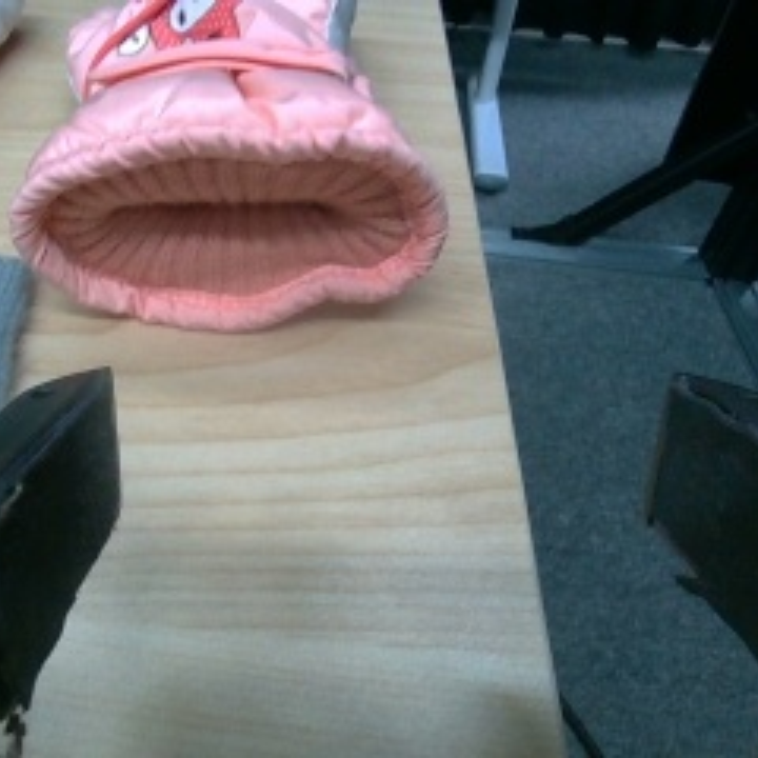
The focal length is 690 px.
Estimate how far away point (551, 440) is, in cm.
93.9
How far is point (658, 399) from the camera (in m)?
1.006
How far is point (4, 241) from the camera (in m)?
0.197
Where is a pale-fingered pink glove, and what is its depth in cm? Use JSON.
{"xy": [228, 200], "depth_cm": 15.8}
